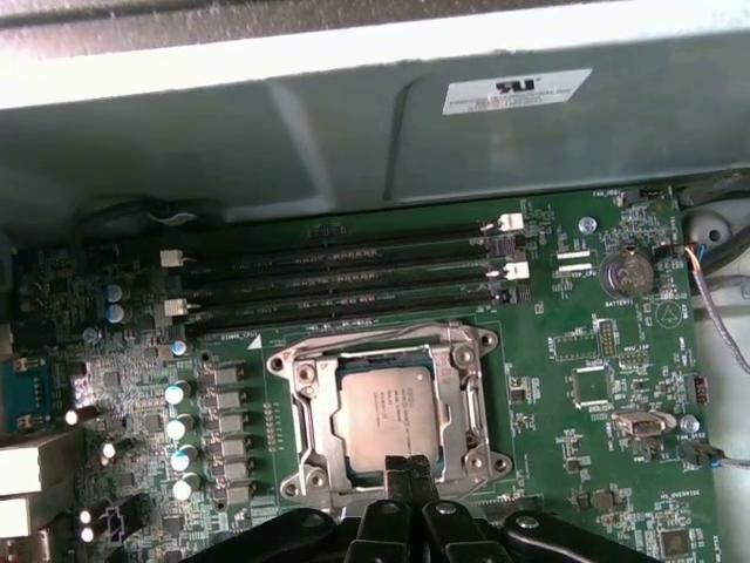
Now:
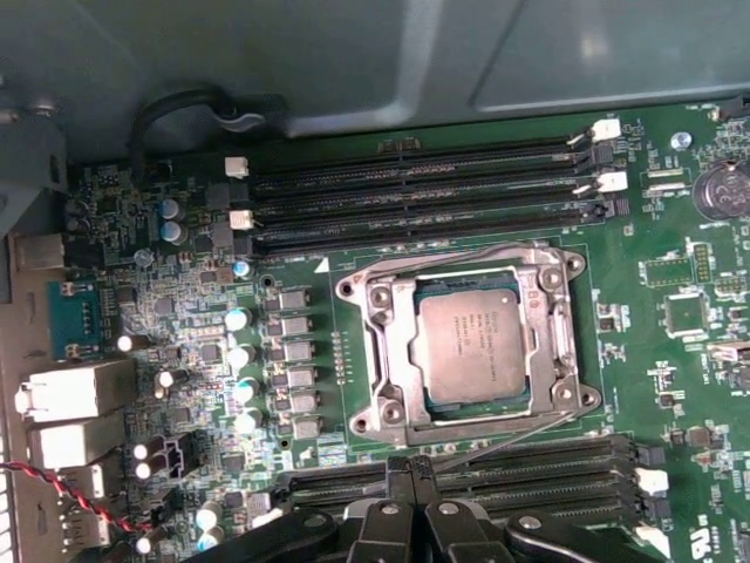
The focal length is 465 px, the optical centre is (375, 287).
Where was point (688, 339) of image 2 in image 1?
[594, 409]
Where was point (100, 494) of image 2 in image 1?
[46, 557]
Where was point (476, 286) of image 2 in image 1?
[395, 363]
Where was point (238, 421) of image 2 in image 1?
[176, 487]
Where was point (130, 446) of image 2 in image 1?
[79, 508]
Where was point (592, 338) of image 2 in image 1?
[504, 409]
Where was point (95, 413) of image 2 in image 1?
[38, 488]
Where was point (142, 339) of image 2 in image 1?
[90, 410]
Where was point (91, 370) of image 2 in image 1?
[36, 448]
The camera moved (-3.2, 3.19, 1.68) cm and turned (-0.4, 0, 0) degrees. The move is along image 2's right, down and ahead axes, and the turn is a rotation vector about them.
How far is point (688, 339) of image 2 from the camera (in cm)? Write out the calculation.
Match in image 1: (594, 409)
Lens distortion: small
With the camera's turn undone = (594, 409) rotated by (0.4, 0, 0) degrees = (594, 406)
Shift in x = 594 - 688 = -94 px
Pixels from centre = 594 - 375 = 219 px
Depth = (focal length × move right - pixels from centre × move ahead) / shift = (465 × (-3.2) - 219 × 1.68) / (-94) = (-1488 - 367.92) / (-94) = -1855.92 / (-94) = 19.7 cm
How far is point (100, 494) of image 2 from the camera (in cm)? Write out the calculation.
Match in image 1: (46, 557)
Lens distortion: small
With the camera's turn undone = (46, 557) rotated by (0.4, 0, 0) degrees = (47, 553)
Shift in y = 553 - 494 = 59 px
Pixels from centre = 553 - 287 = 266 px
Depth = (focal length × move down - pixels from centre × move ahead) / shift = (465 × 3.19 - 266 × 1.68) / 59 = (1483.35 - 446.88) / 59 = 1036.47 / 59 = 17.6 cm
